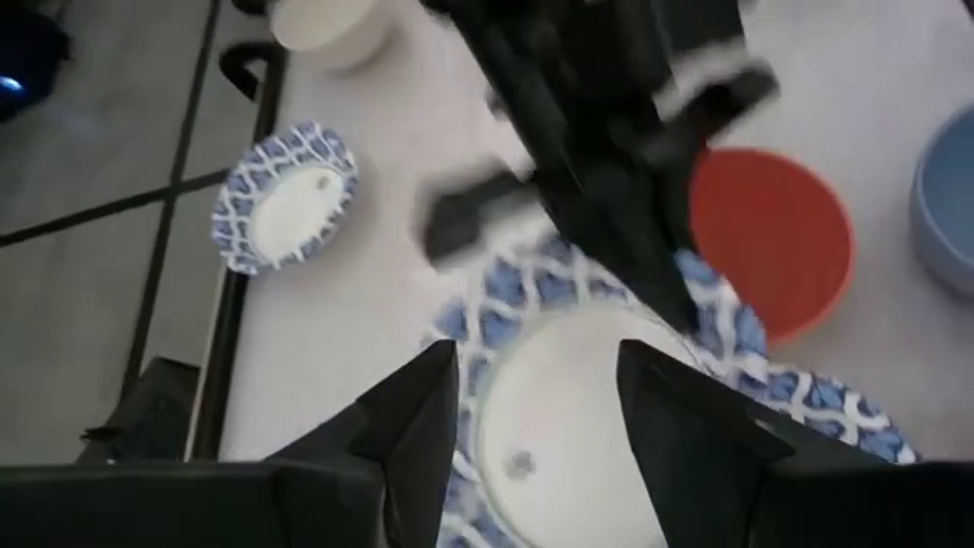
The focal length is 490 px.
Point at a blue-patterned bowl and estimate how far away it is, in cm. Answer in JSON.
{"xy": [285, 197], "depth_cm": 58.8}
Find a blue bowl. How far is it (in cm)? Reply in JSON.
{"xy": [941, 198], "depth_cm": 33.1}
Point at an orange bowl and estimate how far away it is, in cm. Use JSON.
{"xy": [769, 218], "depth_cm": 36.9}
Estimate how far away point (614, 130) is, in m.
0.194
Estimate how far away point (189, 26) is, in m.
2.500
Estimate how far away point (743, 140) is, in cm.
43.3
